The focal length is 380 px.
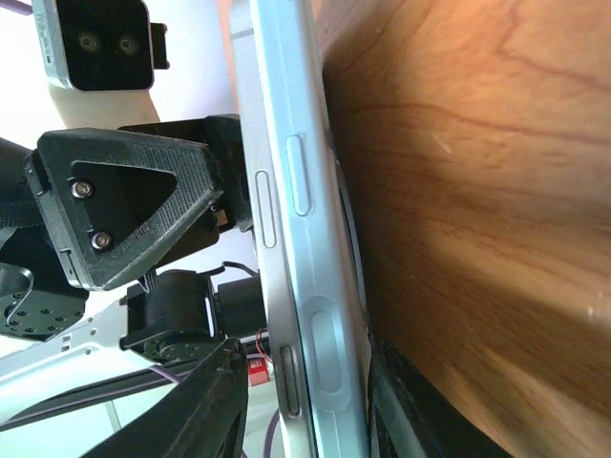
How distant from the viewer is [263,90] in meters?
0.086

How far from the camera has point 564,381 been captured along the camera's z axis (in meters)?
0.063

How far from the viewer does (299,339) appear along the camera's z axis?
0.086 m

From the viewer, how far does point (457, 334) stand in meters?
0.093

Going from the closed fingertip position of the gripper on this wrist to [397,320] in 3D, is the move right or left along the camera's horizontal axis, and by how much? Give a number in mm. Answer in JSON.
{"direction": "right", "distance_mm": 30}

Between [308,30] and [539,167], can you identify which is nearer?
[539,167]

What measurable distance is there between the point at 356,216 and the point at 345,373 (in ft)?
0.246

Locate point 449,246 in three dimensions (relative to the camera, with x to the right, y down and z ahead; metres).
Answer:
(0.034, 0.005, 0.089)

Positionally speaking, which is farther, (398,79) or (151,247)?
(151,247)

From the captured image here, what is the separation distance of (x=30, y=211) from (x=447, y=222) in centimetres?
22.6

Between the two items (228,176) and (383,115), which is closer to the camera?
(383,115)

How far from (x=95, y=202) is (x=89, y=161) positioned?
17mm

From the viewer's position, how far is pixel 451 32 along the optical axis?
0.073 meters

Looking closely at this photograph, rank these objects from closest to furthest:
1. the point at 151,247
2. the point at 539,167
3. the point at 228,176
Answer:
the point at 539,167 < the point at 151,247 < the point at 228,176

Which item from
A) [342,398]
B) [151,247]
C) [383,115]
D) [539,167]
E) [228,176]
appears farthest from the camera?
[228,176]

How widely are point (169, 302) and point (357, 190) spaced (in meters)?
0.283

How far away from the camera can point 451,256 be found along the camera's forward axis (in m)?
0.089

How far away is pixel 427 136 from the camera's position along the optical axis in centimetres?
8.9

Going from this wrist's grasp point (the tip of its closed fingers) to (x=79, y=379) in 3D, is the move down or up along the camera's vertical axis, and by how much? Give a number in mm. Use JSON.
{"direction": "down", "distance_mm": 121}

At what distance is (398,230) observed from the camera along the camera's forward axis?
0.372 feet

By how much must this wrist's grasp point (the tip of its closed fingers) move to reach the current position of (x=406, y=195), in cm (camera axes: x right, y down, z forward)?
(2.7, -4.2, 0.9)

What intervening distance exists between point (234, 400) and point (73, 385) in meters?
0.390

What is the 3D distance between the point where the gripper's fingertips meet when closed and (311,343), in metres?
0.014

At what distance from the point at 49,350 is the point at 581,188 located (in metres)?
0.441

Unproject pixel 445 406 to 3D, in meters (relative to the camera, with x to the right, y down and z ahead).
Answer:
(0.023, 0.030, 0.061)

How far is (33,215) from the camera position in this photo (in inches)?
8.39

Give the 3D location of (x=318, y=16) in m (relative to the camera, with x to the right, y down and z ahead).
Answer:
(0.005, -0.080, 0.142)
